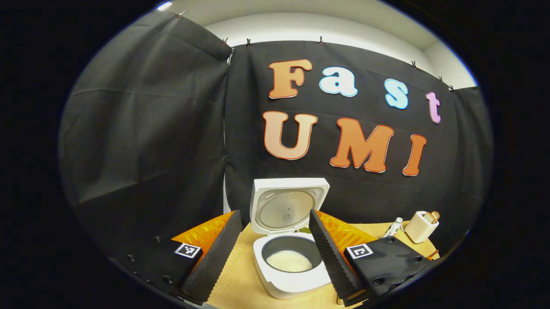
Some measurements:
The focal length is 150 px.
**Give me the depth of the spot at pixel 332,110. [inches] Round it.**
32 inches.

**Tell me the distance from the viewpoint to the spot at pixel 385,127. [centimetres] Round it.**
65 centimetres.

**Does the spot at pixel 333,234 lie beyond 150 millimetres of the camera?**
No.

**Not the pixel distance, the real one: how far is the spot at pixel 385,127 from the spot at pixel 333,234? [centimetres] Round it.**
85 centimetres.

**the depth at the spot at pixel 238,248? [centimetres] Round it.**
54 centimetres.

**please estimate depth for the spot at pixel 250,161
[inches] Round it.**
43 inches.

